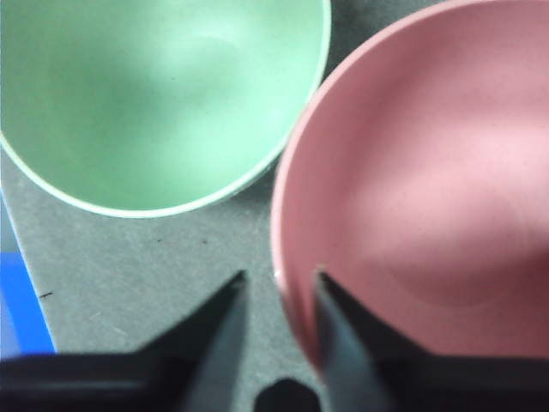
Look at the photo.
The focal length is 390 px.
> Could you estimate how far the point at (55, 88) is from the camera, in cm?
That's 18.1 cm.
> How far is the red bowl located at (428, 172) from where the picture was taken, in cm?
18.3 cm.
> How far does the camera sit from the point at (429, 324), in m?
The point at (429, 324) sits about 0.170 m away.
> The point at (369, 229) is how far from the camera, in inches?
Looks like 7.2 in.
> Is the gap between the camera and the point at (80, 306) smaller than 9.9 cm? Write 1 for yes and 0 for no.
0
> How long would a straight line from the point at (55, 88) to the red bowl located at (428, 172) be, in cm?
It comes to 17.9 cm.
